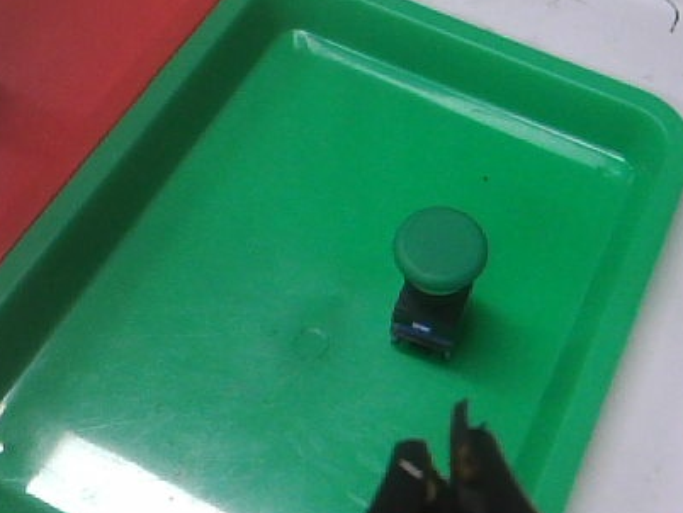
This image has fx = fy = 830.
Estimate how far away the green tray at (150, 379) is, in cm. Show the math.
True size ≈ 25.7 cm
Opposite edges: (63, 193), (579, 463)
Size in pixels = √((579 − 63)² + (463 − 193)²) = 582 px
Depth = focal length × true size ÷ size in pixels = 830 × 25.7 ÷ 582 = 36.7 cm
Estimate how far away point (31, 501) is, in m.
0.341
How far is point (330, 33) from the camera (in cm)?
47.2
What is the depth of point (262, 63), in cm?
46.3
